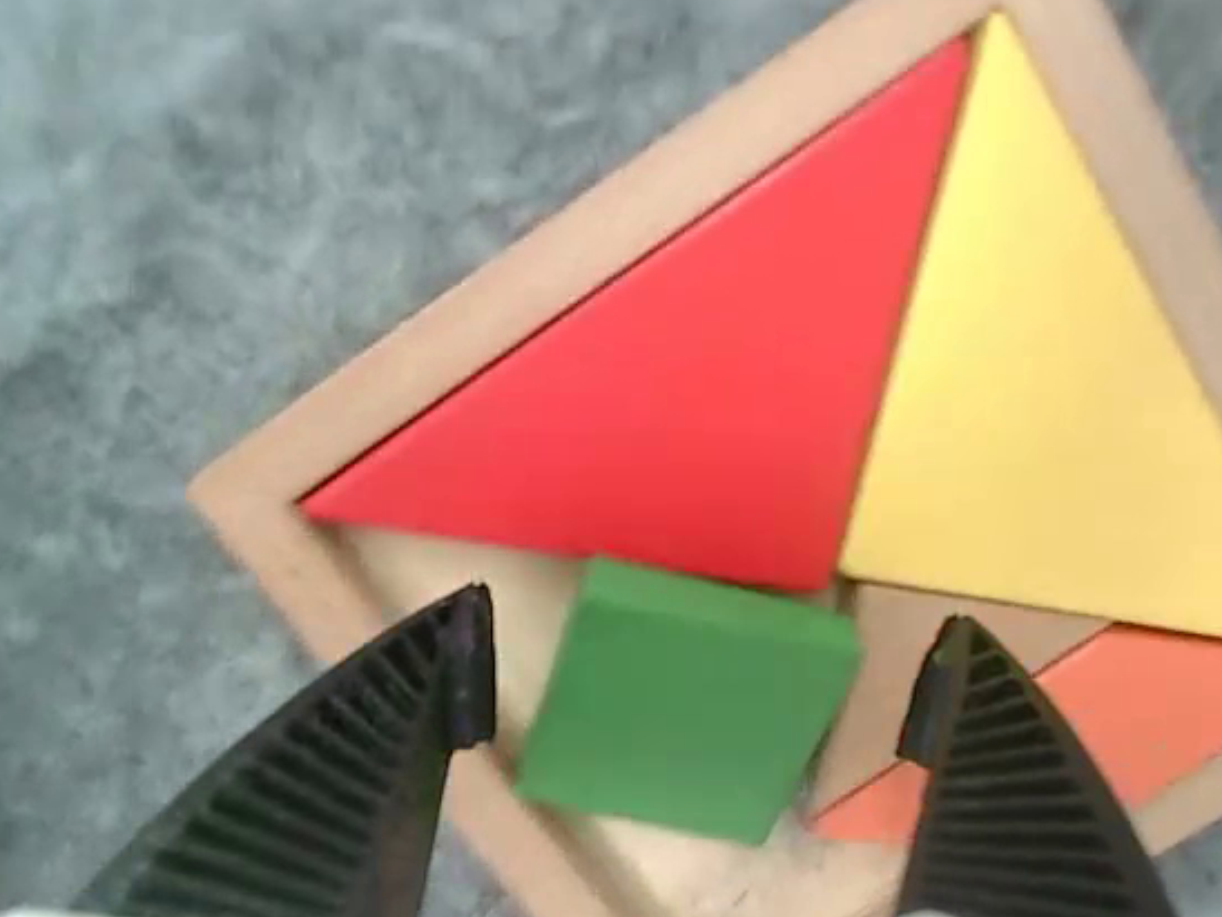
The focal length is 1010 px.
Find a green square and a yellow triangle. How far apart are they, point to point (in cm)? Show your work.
Green square: at (692, 699), depth ≈ 12.8 cm
Yellow triangle: at (1040, 422), depth ≈ 12.9 cm
Difference in the image plane ≈ 5.6 cm
Depth difference = 12.9 - 12.8 = 0.1 cm
Total distance = √(difference in the image plane² + depth difference²) = √(5.6² + 0.1²) = 5.6 cm
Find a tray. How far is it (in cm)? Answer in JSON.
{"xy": [603, 233], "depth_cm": 12.3}
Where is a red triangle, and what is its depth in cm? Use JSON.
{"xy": [672, 409], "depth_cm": 12.7}
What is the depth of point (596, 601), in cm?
12.3
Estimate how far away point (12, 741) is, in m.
0.146
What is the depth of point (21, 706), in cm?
14.5
